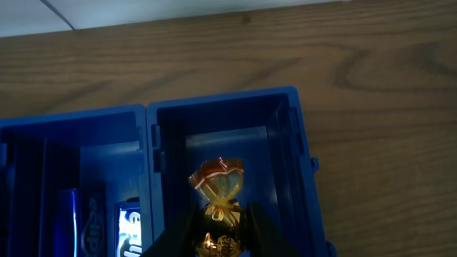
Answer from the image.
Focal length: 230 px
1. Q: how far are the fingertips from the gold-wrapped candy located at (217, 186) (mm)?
15 mm.
